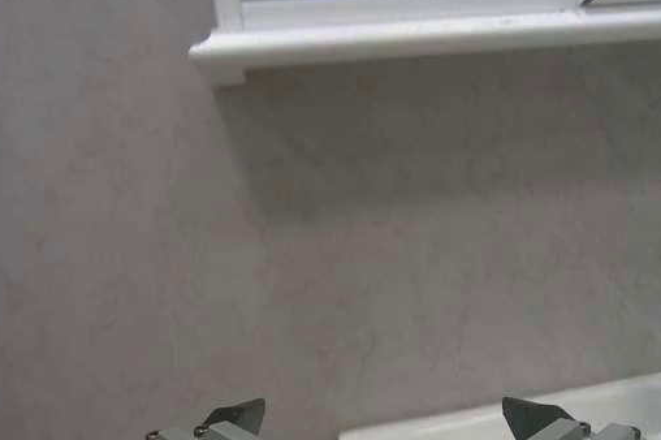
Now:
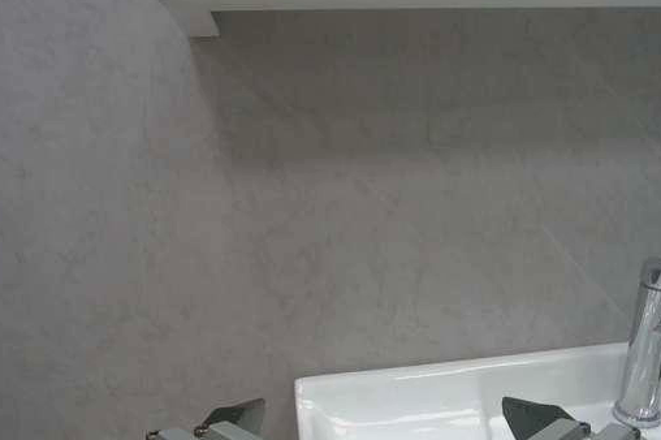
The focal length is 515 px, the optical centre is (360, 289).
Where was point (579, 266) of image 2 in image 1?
[625, 297]
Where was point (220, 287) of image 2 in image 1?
[256, 343]
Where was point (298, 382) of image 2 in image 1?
[341, 434]
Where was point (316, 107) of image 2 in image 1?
[351, 153]
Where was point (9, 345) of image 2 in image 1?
[39, 416]
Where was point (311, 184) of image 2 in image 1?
[348, 232]
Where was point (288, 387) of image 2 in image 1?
[331, 439]
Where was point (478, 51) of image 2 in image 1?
[517, 85]
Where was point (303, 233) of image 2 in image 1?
[341, 283]
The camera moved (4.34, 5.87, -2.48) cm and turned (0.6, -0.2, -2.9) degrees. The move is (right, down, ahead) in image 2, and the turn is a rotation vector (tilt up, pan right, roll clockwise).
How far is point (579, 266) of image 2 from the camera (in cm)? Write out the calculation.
Match in image 1: (625, 297)
Lens distortion: small
Corrected for the turn = (625, 297) rotated by (-0.6, 0.2, 2.9) degrees = (626, 316)
Shift in y = 316 - 266 = 50 px
Pixels from centre = 316 - 289 = 27 px
Depth = (focal length * move down - pixels from centre * move ahead) / shift = (515 * 5.87 - 27 * (-2.48)) / 50 = (3023.05 - (-66.96)) / 50 = 3090.01 / 50 = 61.8 cm
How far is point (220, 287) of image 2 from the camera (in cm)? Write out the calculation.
Match in image 1: (256, 343)
Lens distortion: small
Corrected for the turn = (256, 343) rotated by (-0.6, 0.2, 2.9) degrees = (255, 343)
Shift in y = 343 - 287 = 56 px
Pixels from centre = 343 - 289 = 54 px
Depth = (focal length * move down - pixels from centre * move ahead) / shift = (515 * 5.87 - 54 * (-2.48)) / 56 = (3023.05 - (-133.92)) / 56 = 3156.97 / 56 = 56.4 cm
